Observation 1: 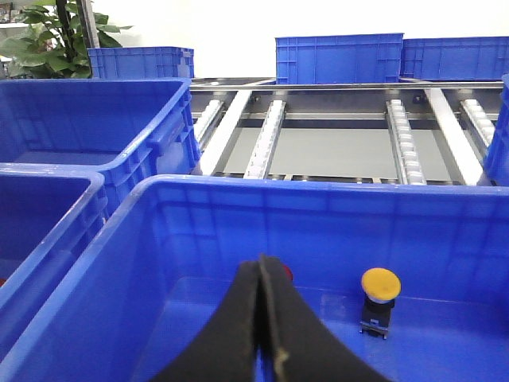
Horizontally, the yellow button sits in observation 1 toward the right.
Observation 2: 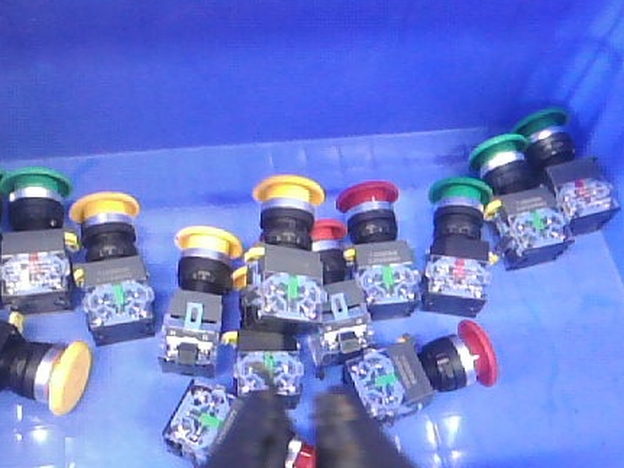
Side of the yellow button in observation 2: left.
